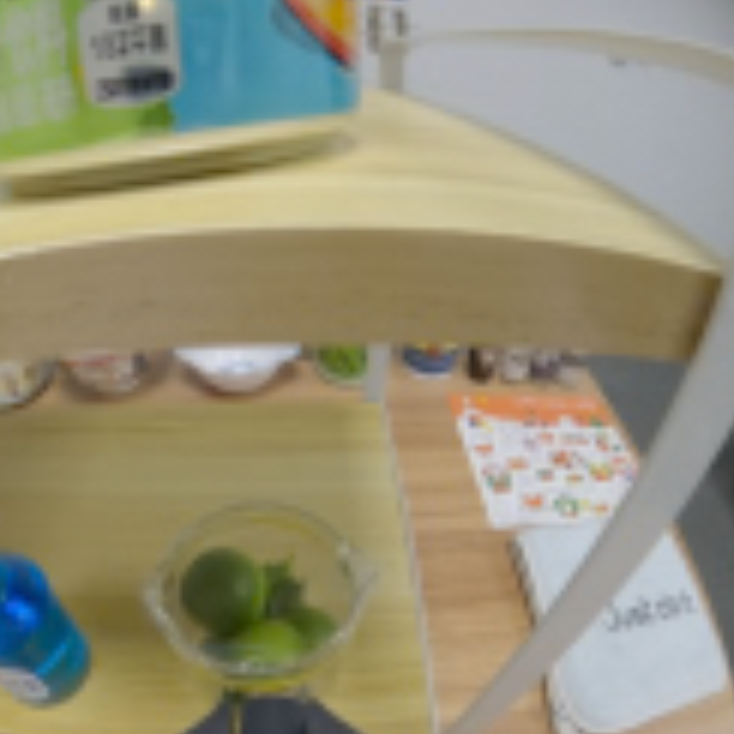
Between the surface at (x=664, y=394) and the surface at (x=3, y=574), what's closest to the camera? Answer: the surface at (x=3, y=574)
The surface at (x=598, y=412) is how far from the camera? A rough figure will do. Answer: 59 cm
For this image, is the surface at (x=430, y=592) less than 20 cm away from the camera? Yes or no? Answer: no
